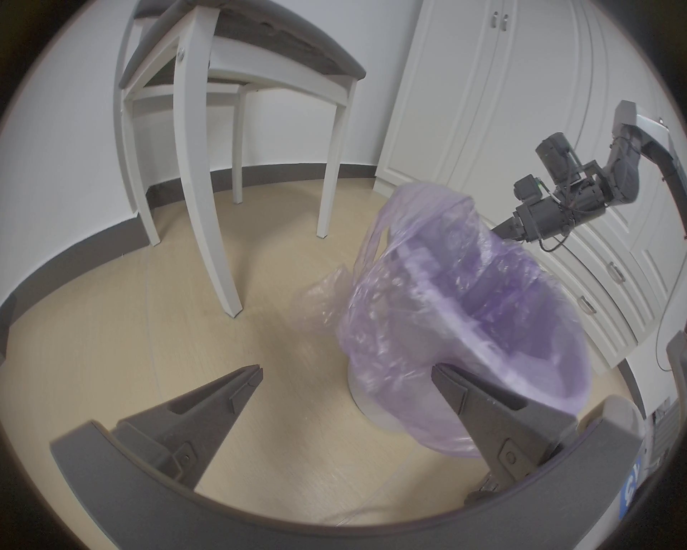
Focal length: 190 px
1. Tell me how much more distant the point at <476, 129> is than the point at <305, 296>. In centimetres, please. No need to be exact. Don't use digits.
thirteen centimetres
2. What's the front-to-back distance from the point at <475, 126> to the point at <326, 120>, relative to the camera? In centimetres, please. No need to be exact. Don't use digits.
twenty-five centimetres
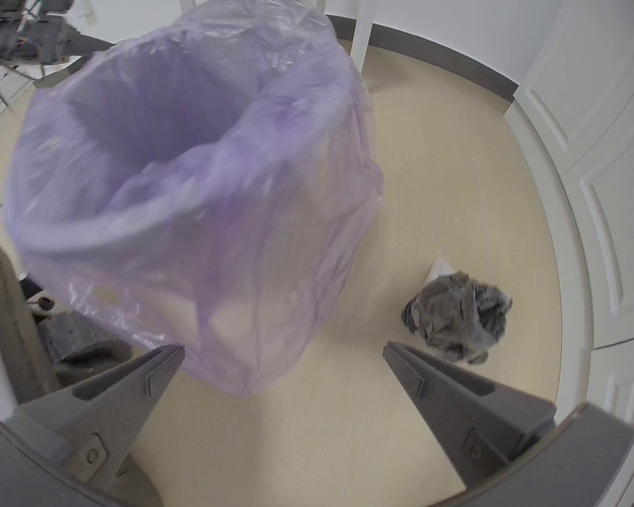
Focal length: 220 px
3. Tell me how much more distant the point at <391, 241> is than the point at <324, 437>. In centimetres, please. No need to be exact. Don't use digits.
eleven centimetres
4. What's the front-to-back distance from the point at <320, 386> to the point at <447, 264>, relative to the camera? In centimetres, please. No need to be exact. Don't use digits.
nine centimetres
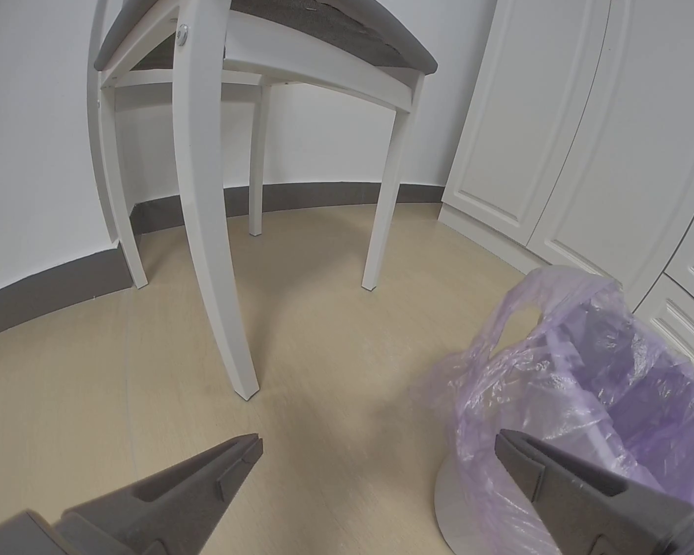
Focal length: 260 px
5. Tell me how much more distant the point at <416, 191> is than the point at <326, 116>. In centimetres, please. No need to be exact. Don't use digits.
forty centimetres
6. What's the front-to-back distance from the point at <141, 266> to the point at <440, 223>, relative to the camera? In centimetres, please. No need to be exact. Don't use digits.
fifty-seven centimetres
